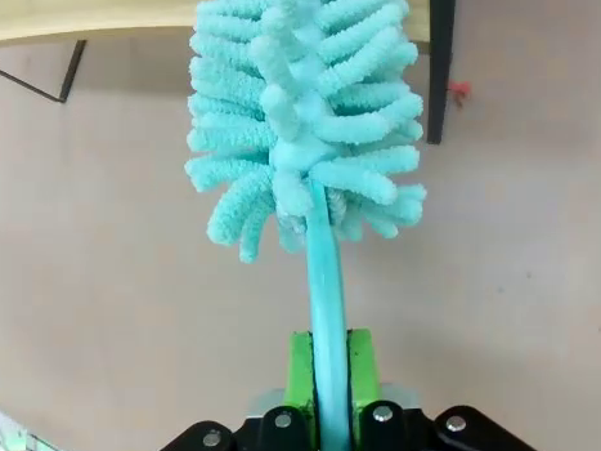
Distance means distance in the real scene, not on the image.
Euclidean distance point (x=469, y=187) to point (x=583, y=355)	16.2 centimetres
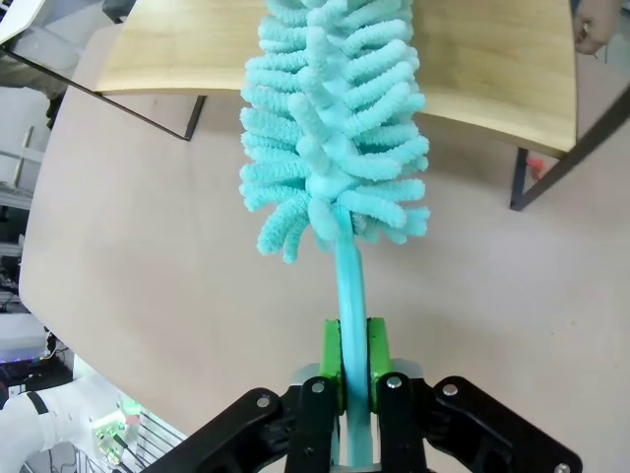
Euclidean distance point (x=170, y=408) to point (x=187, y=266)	19.1 centimetres
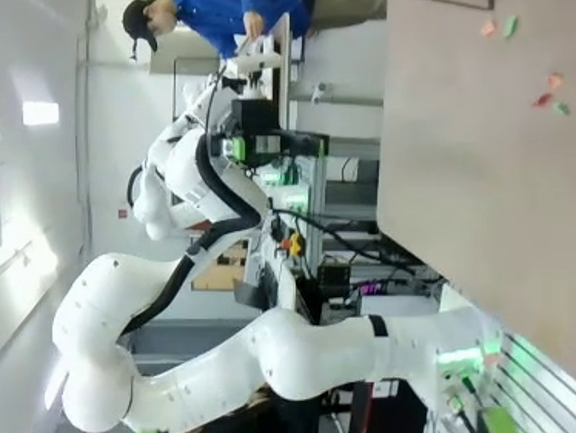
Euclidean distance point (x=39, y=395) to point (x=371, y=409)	340.8 centimetres
